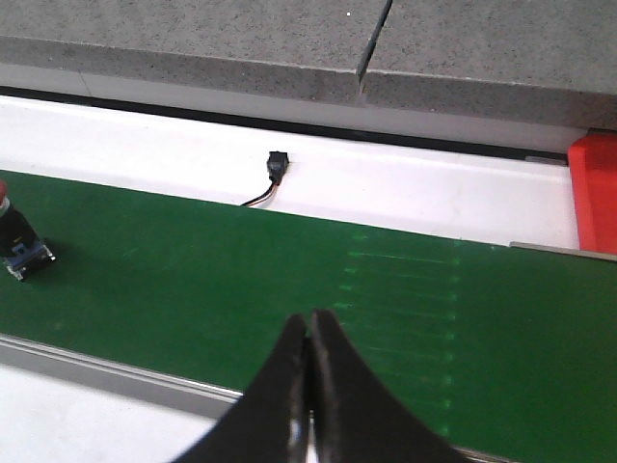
required lateral move for the small black connector @ 277,161:
left
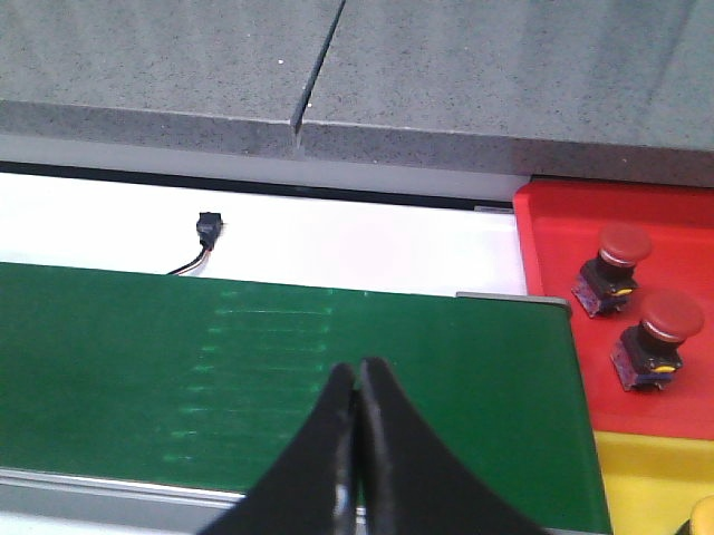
required lateral move for the yellow tray @ 655,476:
right
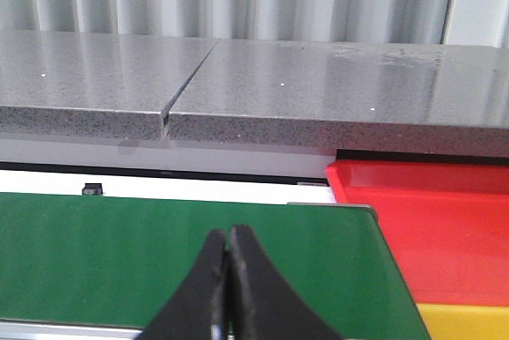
required lateral move for the yellow tray @ 470,334:
right
